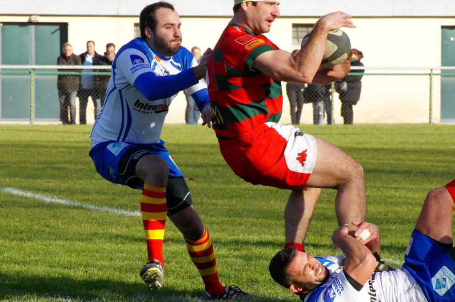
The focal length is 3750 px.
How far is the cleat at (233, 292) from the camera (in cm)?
1760.0
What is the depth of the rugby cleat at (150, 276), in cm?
1703.0
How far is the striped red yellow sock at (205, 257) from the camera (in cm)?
1760.0
